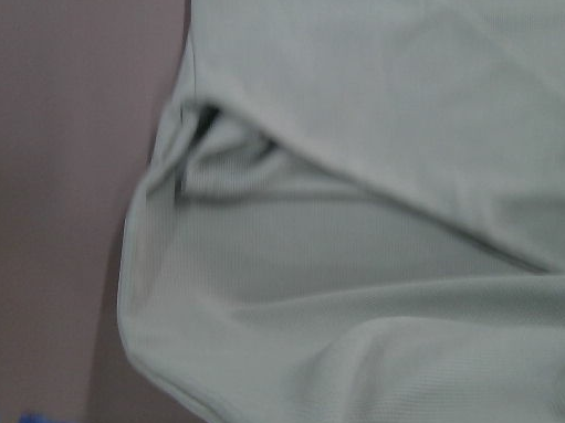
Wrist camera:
Between the surface at column 453, row 268 and the surface at column 459, row 59, how far is it?
1. 24.7 centimeters
2. 57.6 centimeters
3. 37.7 centimeters
4. 16.2 centimeters
4
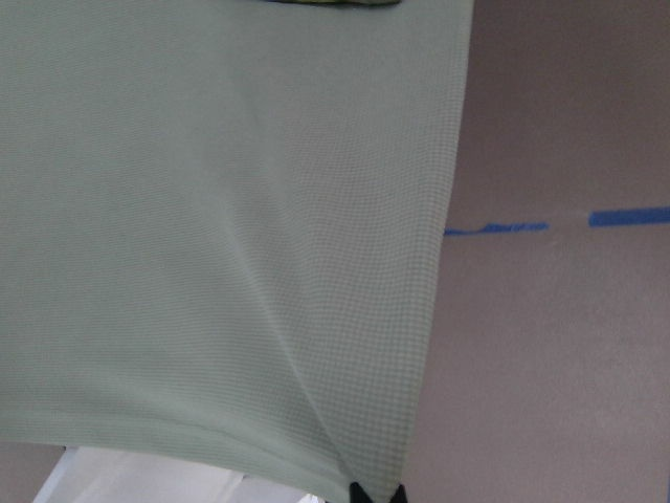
Between the surface at column 72, row 355 and the surface at column 493, row 407, how far is it?
1. 14.0 centimeters
2. 27.6 centimeters
2
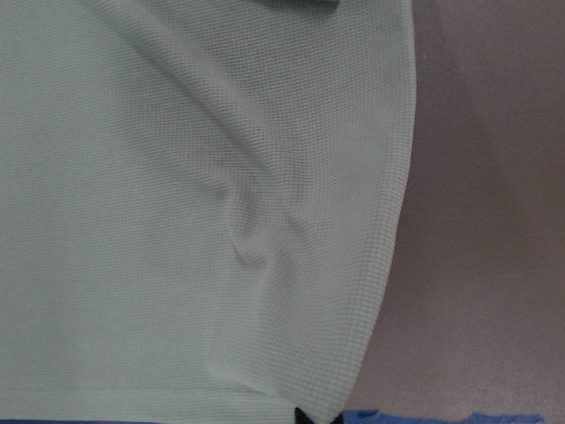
Between the surface at column 325, row 123 and the surface at column 184, row 346, how far is it?
1. 15.6 centimeters
2. 8.7 centimeters
3. 4.9 centimeters
1
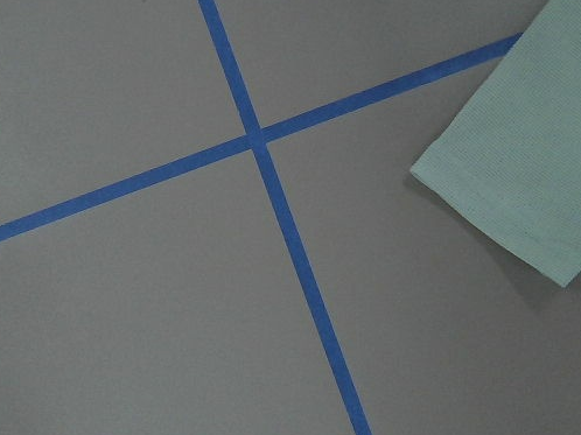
Between the surface at column 499, row 209 and the surface at column 446, row 303, how far is it?
1. 2.9 centimeters
2. 1.9 centimeters
3. 6.9 centimeters
4. 4.5 centimeters
3
